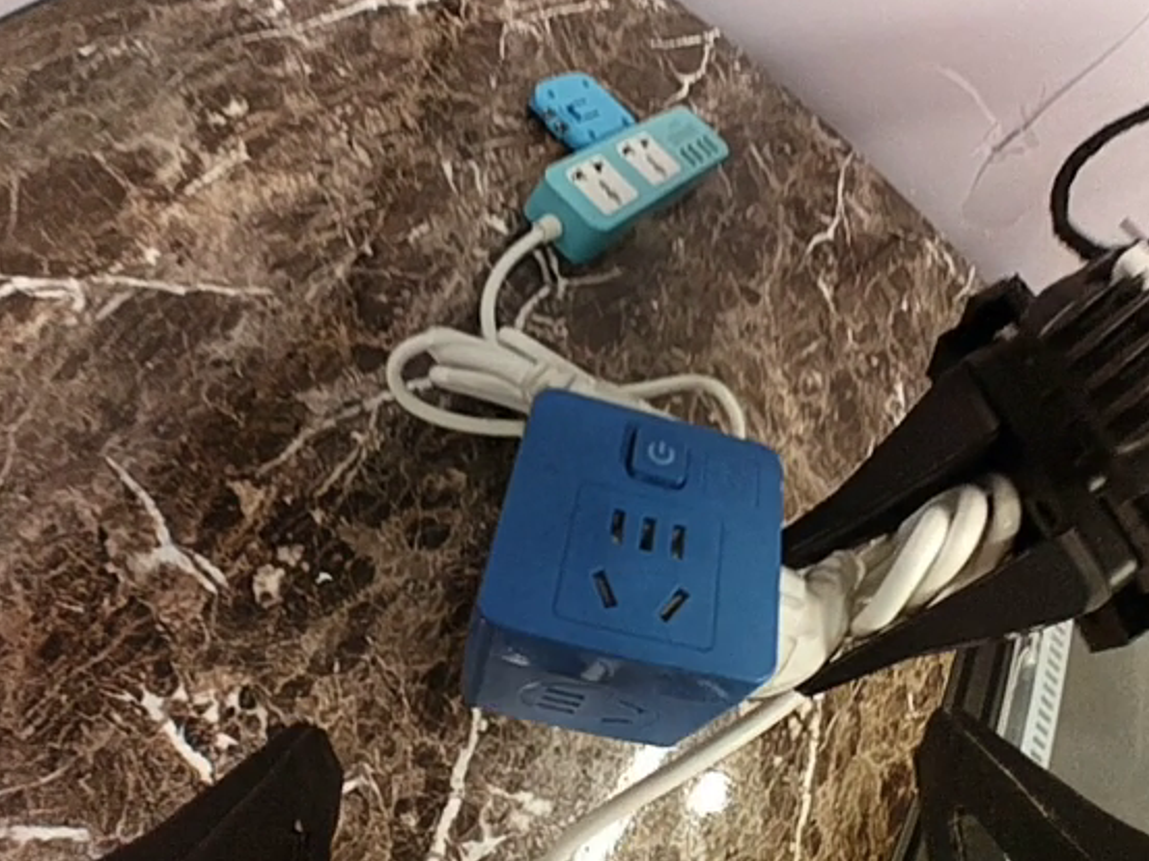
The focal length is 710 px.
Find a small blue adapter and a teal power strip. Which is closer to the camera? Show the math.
Small blue adapter: at (623, 625), depth ≈ 12.5 cm
Teal power strip: at (623, 179), depth ≈ 39.2 cm
Depths: 12.5 < 39.2
Answer: small blue adapter
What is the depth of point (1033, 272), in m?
0.69
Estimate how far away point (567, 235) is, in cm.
37.4
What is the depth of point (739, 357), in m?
0.42
